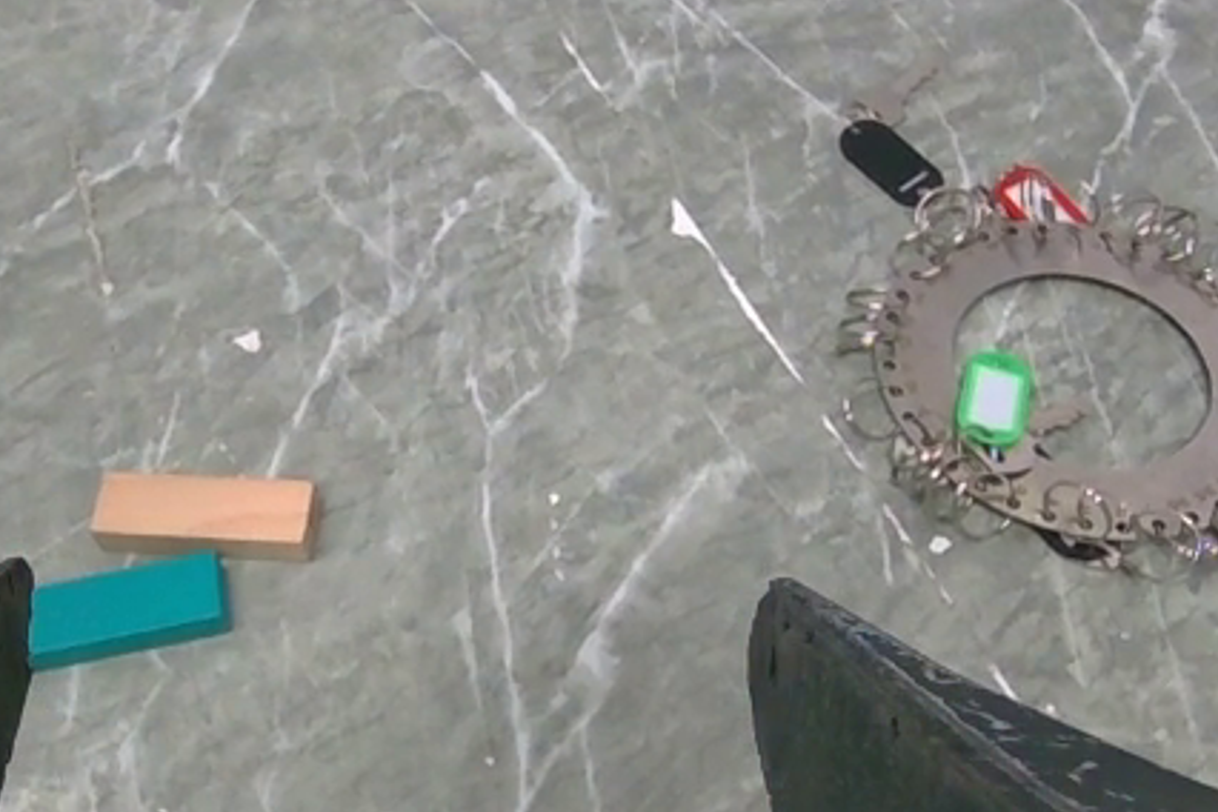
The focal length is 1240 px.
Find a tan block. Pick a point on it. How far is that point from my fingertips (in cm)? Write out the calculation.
Where the fingertips would meet: pixel (386, 598), depth ≈ 14.9 cm
Tan block: pixel (167, 516), depth ≈ 42.1 cm
Forward = object depth − fingertip depth = 42.1 − 14.9 = 27.2 cm
Right of the fingertips ≈ -8.6 cm
Down from the fingertips ≈ 0.4 cm
Straight-line distance = √(forward² + right² + down²) = √(27.2² + (-8.6)² + 0.4²) = 28.5 cm
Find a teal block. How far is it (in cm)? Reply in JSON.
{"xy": [150, 604], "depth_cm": 40.7}
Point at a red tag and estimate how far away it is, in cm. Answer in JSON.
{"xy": [1033, 195], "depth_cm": 48.3}
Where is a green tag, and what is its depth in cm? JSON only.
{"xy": [990, 410], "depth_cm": 42.3}
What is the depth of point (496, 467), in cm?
43.7
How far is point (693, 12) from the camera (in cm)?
55.9
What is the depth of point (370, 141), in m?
0.532
